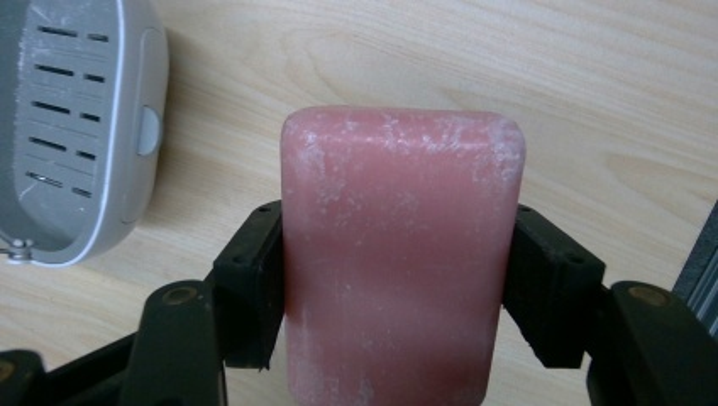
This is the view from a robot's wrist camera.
- the spot at pixel (298, 271) camera range (centimetres): 8
- the spot at pixel (529, 51) camera range (centimetres): 18
- the spot at pixel (581, 259) camera range (centimetres): 7
- the spot at pixel (535, 276) camera range (centimetres): 7
- the spot at pixel (574, 173) camera range (centimetres): 18
- the spot at pixel (656, 36) camera range (centimetres): 17
- depth of the spot at pixel (461, 154) (centimetres): 7
- the spot at pixel (298, 271)–the spot at pixel (574, 173) distance (centimetres): 16
